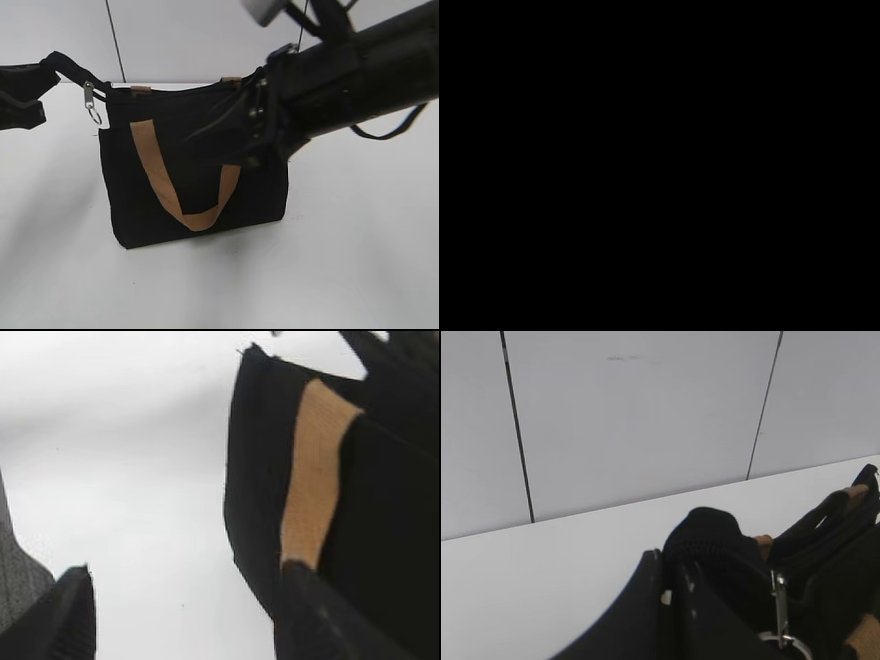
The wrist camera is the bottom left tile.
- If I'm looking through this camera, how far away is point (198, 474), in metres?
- about 0.442 metres
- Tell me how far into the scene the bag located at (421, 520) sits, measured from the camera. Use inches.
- about 8.3 inches
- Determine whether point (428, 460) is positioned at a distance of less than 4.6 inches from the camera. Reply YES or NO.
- NO
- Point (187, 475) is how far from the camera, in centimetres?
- about 44.4 centimetres
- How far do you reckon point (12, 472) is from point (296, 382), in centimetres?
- about 34.8 centimetres
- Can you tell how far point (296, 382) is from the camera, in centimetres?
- about 23.2 centimetres
